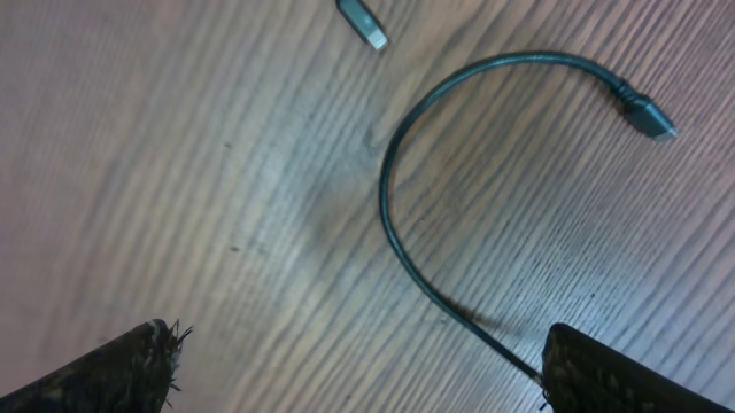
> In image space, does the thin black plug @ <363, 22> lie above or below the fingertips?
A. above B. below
A. above
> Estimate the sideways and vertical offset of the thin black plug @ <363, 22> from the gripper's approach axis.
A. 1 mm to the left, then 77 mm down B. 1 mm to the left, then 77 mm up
B. 1 mm to the left, then 77 mm up
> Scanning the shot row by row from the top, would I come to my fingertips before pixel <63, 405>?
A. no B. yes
B. yes
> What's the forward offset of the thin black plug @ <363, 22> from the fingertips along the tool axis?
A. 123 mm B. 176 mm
A. 123 mm
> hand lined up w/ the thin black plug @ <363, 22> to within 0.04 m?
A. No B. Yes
A. No
